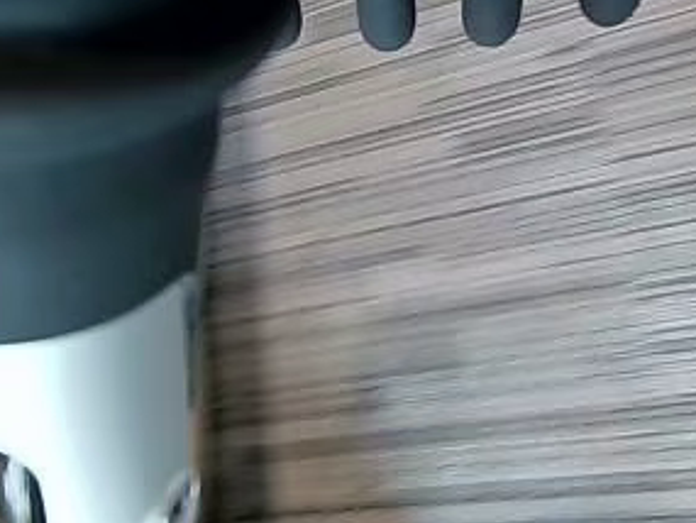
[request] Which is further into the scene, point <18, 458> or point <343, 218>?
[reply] point <343, 218>
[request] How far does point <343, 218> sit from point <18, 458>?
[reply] 0.641 m
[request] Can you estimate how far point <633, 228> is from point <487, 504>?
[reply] 0.250 m
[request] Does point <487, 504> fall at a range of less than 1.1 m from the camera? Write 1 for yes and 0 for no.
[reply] 1
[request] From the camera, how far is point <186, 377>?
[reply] 0.081 m
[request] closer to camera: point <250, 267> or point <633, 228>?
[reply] point <633, 228>
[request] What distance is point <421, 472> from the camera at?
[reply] 0.660 m
